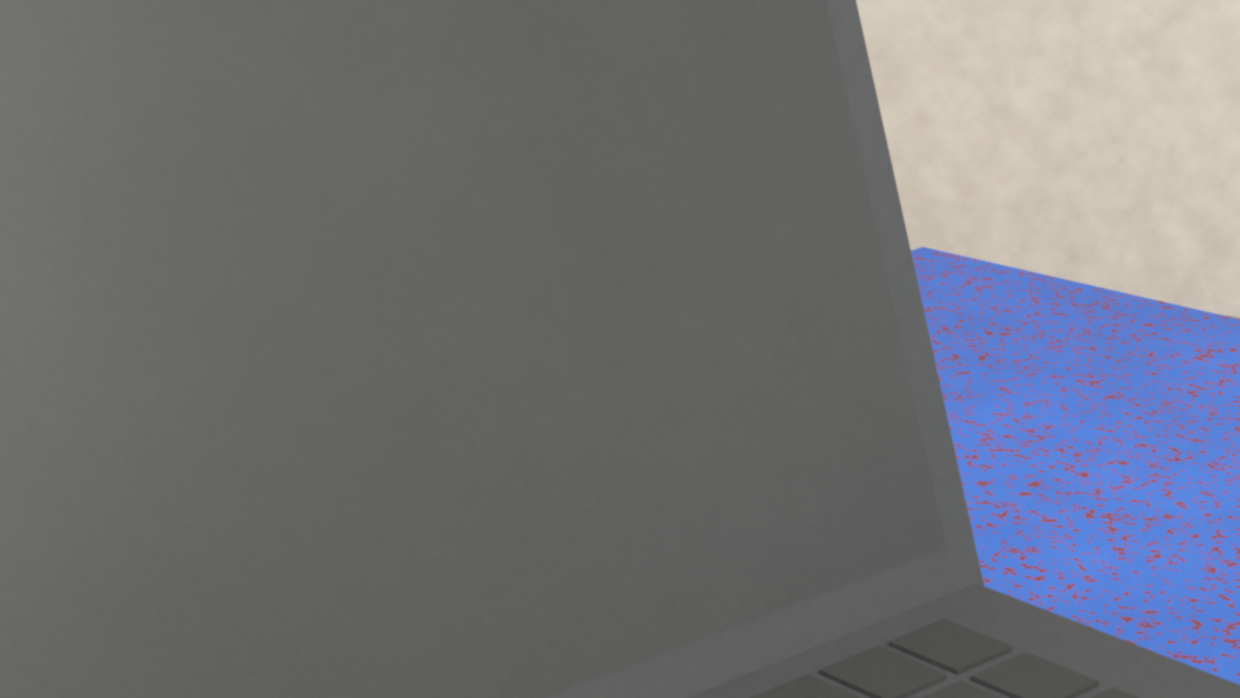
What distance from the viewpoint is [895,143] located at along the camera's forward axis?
11.547 ft

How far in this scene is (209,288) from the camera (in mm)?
352

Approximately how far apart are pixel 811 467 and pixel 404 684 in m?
0.100

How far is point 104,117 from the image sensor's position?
1.127 ft

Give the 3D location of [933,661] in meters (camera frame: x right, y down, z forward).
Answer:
(0.056, 0.056, 0.421)

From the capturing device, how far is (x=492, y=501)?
382 millimetres

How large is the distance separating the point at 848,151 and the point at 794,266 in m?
0.029

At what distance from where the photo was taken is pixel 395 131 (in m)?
0.378

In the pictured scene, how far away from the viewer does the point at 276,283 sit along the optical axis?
36.0 cm

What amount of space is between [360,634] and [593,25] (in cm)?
11.7

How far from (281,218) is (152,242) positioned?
2.3 centimetres

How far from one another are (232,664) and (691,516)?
9.6 centimetres

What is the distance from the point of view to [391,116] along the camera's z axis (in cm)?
37.8

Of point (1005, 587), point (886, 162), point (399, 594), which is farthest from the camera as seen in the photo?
point (1005, 587)

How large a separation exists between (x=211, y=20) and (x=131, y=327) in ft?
0.165

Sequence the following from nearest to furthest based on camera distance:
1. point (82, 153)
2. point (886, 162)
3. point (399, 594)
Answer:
point (82, 153)
point (399, 594)
point (886, 162)

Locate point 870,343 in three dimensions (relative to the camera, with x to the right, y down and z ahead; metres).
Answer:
(0.048, -0.001, 0.446)

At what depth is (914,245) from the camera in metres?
3.544

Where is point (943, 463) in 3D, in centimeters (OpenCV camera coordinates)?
(6.3, 2.2, 45.6)

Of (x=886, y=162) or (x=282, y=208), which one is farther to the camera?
(x=886, y=162)

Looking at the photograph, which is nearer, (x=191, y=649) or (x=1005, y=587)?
(x=191, y=649)

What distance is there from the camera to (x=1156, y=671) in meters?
0.421

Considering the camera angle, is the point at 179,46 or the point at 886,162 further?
the point at 886,162
